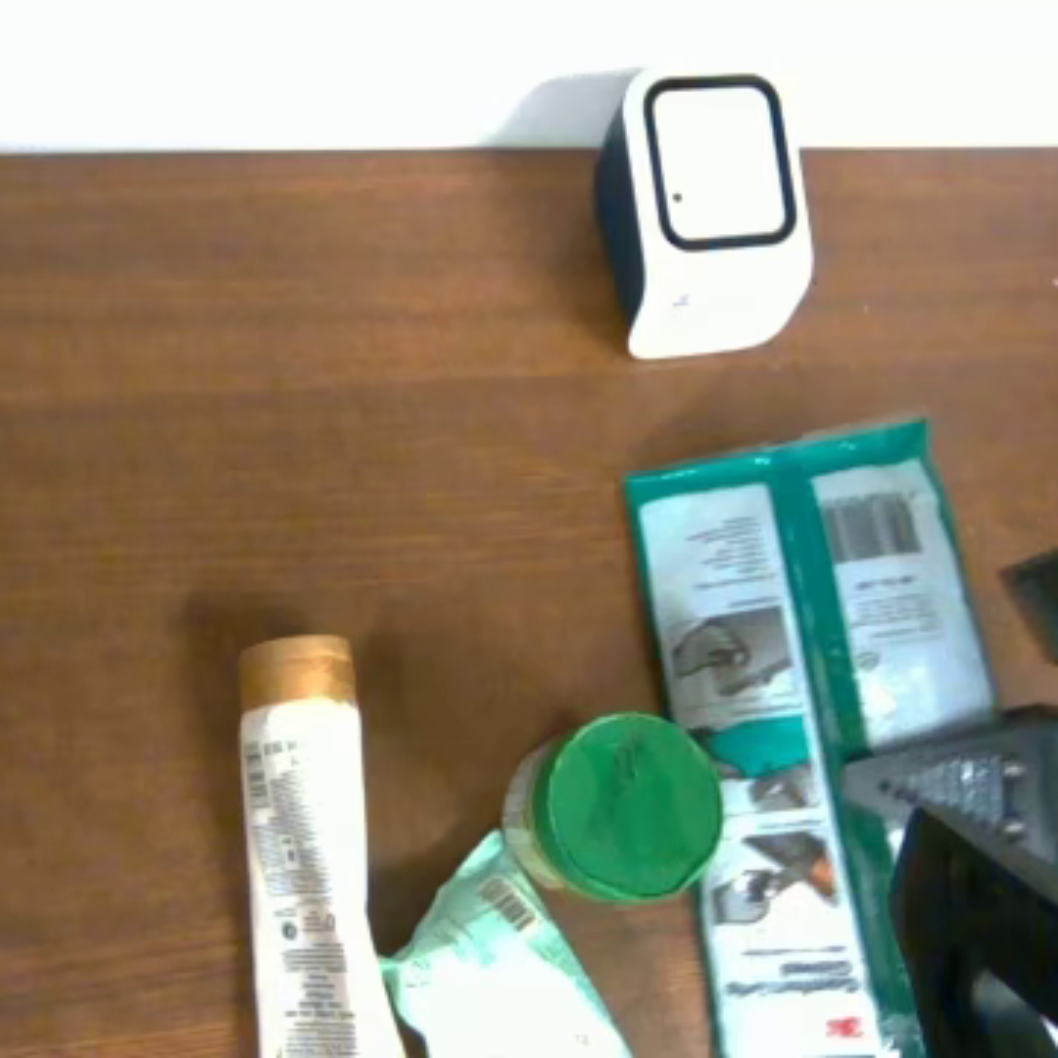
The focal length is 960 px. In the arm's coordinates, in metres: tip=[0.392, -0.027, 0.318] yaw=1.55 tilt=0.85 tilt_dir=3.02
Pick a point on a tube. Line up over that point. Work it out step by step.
Tube: pixel (324, 1015)
Where the gripper would land: (338, 902)
Error right in the picture ≈ -0.003 m
Error up in the picture ≈ -0.039 m
Picture right, in the arm's axes = (cos(yaw), sin(yaw)) = (cos(1.55), sin(1.55)) = (0.021, 1.000)
Picture up, in the arm's axes = (-sin(yaw), cos(yaw)) = (-1.000, 0.021)
Move = error right × picture right + error up × picture up = -0.003 × (0.021, 1.000) + (-0.039) × (-1.000, 0.021) = (0.039, -0.004) m
New position = tip + move = (0.392, -0.027) + (0.039, -0.004) = (0.431, -0.031) m
Distance to move = √(0.039² + (-0.004)²) = 0.039 m
Lined up before moving (within 0.02 m)? 0.039 ≥ 0.02, so no
